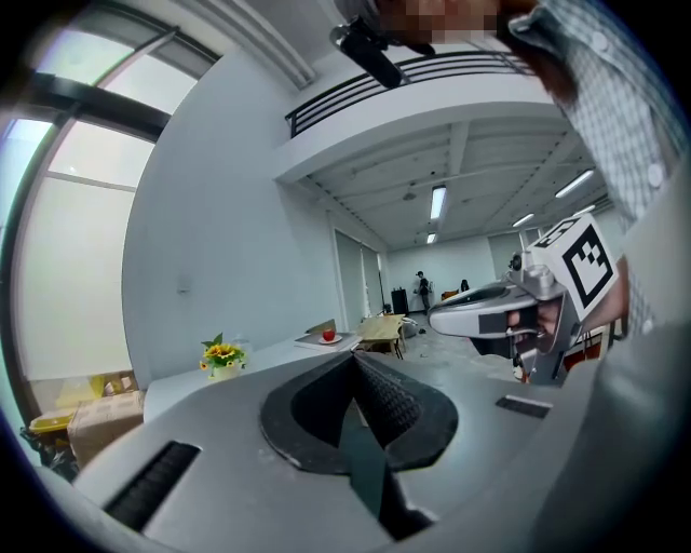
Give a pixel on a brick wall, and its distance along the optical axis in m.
I can't tell, because I don't see any brick wall.
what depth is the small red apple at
I'd say 1.01 m.
